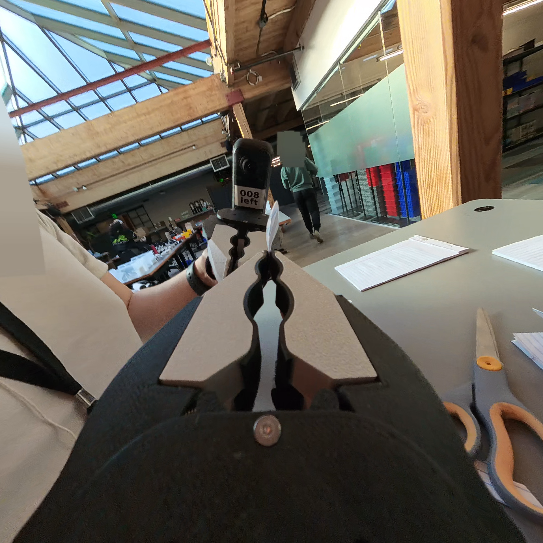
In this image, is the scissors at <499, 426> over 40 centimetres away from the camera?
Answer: Nope.
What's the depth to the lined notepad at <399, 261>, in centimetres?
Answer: 44.7 centimetres.
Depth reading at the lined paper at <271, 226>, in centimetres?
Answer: 14.5 centimetres.
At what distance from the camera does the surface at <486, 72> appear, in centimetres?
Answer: 65.3 centimetres.
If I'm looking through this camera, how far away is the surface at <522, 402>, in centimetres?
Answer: 18.7 centimetres.
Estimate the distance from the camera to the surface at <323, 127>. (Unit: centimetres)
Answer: 432.0 centimetres.
